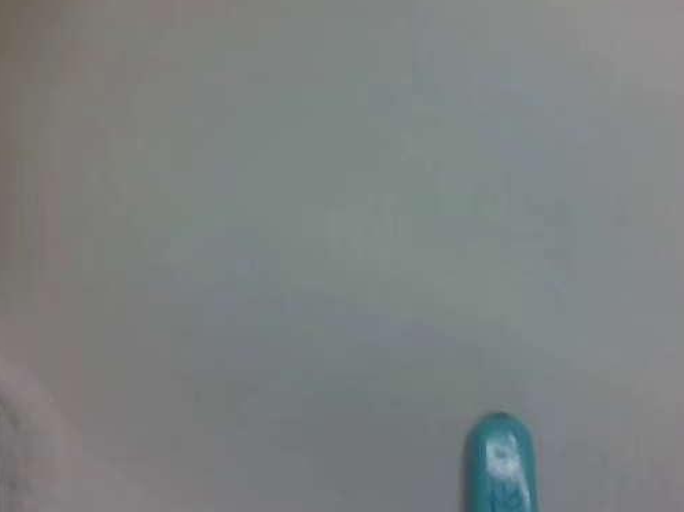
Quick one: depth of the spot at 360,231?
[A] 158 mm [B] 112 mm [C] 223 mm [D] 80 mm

[C] 223 mm

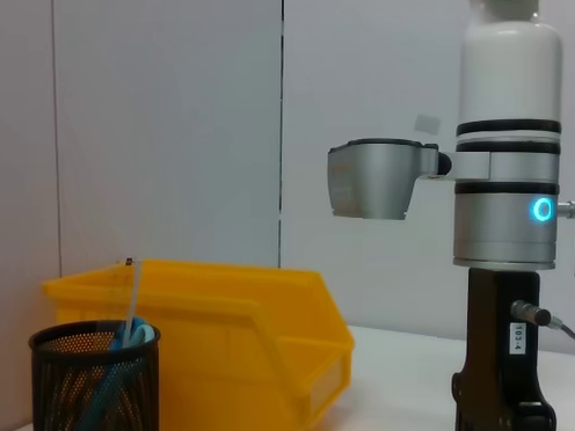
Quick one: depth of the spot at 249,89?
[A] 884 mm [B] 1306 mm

[A] 884 mm

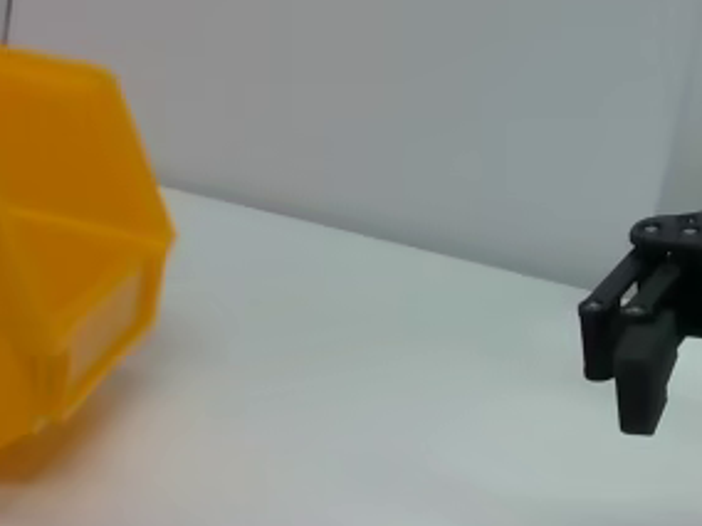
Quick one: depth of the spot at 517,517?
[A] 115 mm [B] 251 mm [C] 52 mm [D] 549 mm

[D] 549 mm

